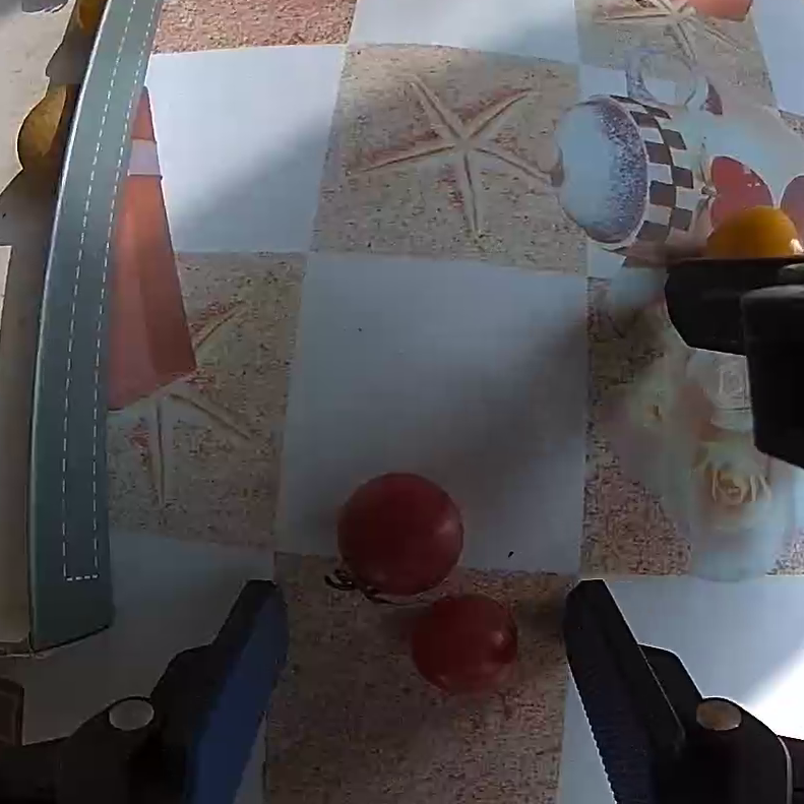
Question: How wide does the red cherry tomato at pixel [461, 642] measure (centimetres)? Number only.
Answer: 2.0

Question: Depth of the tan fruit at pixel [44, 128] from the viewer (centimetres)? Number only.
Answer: 11.5

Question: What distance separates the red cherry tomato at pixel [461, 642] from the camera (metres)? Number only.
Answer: 0.110

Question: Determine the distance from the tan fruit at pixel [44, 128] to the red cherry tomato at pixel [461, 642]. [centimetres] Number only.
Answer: 14.6

